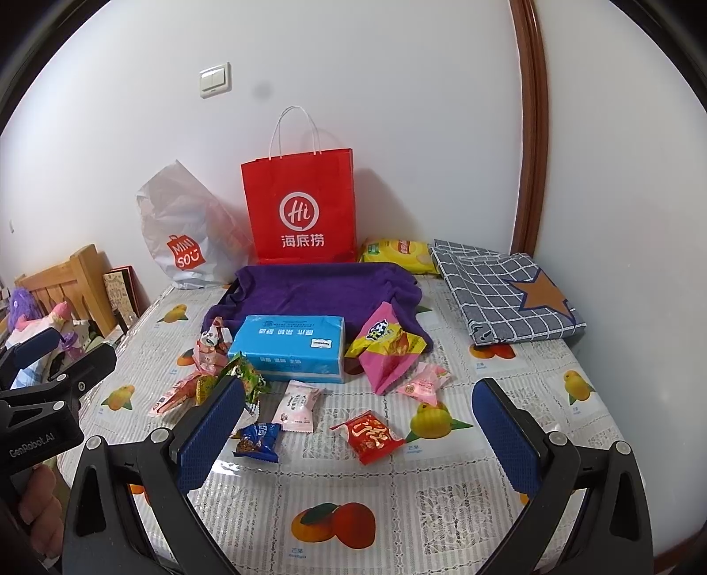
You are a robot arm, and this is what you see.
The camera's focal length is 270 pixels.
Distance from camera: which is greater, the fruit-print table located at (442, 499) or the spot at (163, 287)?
the spot at (163, 287)
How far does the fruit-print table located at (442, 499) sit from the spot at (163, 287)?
970 mm
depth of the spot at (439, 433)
284 mm
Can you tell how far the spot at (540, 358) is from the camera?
368 mm
